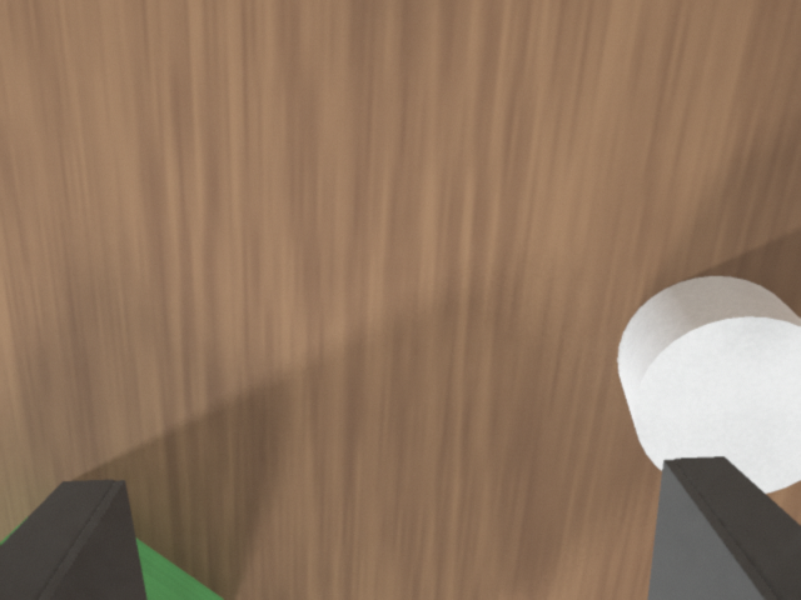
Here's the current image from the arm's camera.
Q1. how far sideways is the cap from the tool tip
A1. right: 5.0 cm

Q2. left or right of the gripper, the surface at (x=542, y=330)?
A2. right

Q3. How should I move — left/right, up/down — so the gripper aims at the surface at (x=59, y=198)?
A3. left: 6.7 cm and up: 3.4 cm

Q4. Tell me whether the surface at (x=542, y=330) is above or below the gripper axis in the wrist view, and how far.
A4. up: 1.2 cm

